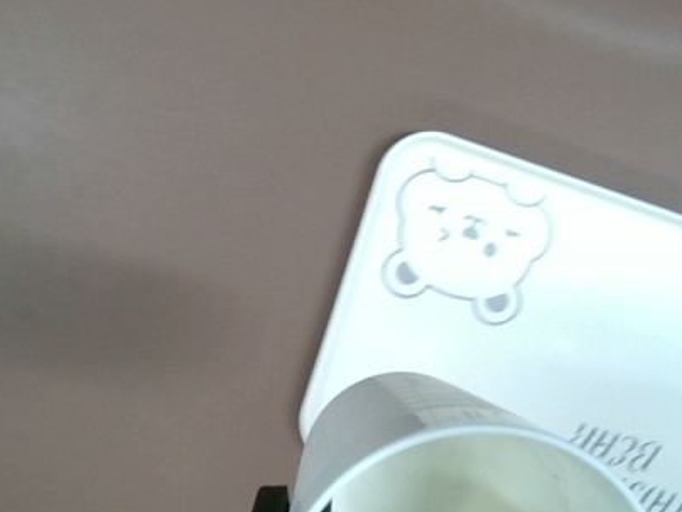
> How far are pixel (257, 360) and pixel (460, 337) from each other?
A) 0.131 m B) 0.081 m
A
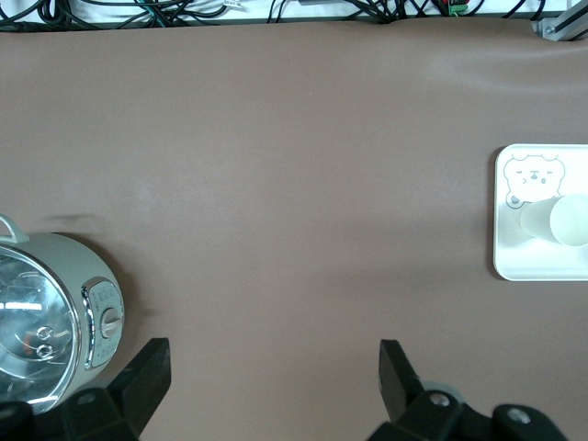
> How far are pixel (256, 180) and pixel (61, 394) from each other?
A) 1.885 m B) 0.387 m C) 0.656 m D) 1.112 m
B
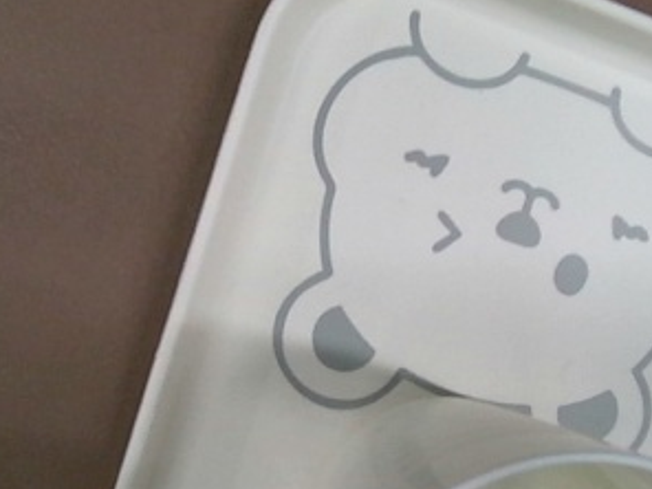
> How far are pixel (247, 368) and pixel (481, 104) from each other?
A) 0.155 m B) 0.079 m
B
